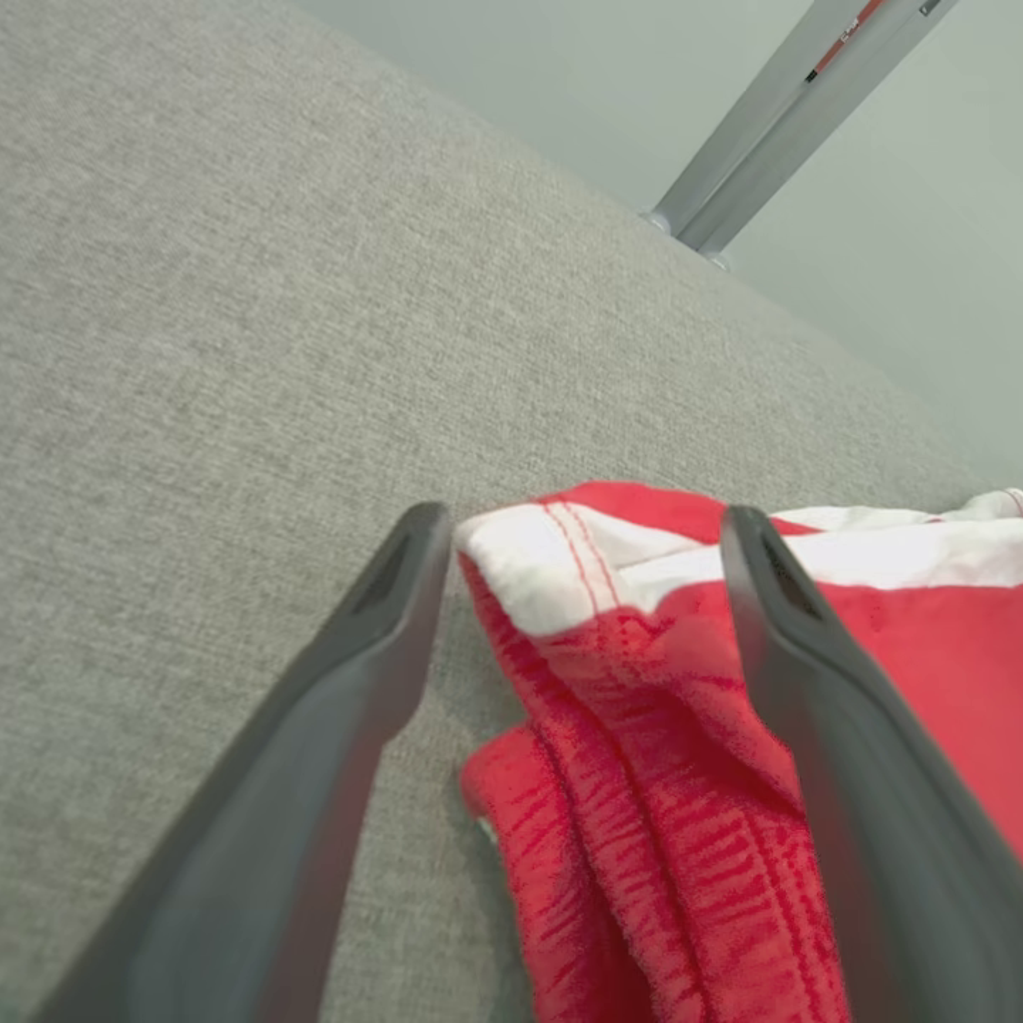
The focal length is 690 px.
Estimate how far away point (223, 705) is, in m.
0.110
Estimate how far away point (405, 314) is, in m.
0.176
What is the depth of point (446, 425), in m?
0.163
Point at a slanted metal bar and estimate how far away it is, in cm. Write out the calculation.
Location: (792, 118)
Edges: (759, 68), (830, 135)
Span in pixels = √((830 − 759)² + (135 − 68)²) = 98 px
Physical span ≈ 7.7 cm
Depth = focal length × physical span ÷ span in pixels = 690 × 7.7 ÷ 98 = 54.2 cm
